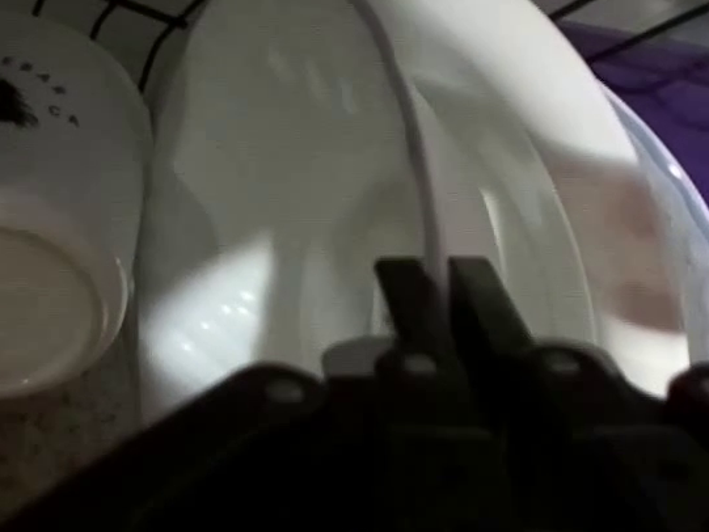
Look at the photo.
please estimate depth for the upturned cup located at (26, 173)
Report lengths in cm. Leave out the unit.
24.9
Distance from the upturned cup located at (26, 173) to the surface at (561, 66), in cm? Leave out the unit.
13.8
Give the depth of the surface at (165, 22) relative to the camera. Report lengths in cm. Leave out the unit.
32.8
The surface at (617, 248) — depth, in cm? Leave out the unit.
19.6
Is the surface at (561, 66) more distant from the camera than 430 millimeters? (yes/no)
No
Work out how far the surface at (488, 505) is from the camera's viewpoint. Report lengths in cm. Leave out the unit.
9.6
